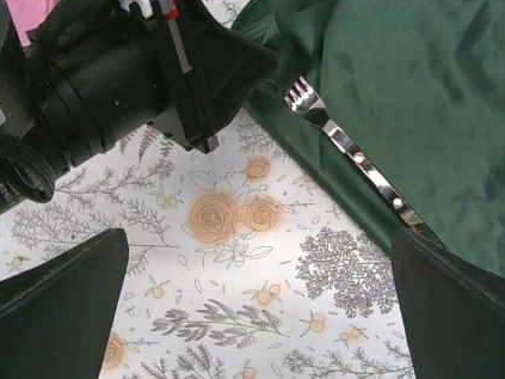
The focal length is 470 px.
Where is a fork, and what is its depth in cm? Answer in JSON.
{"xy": [302, 97], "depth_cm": 39.9}
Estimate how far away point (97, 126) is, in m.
0.221
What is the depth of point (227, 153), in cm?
40.3
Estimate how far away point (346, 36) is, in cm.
40.4
